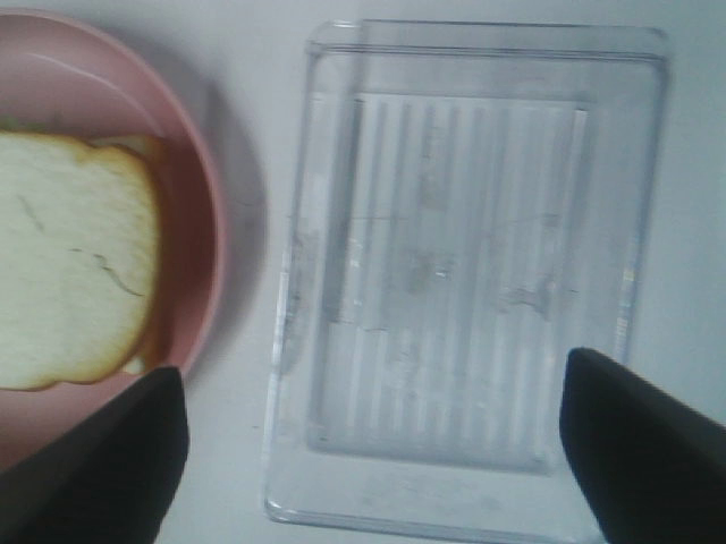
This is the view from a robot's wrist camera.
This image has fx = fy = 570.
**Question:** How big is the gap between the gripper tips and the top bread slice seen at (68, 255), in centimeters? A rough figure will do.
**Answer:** around 16 centimeters

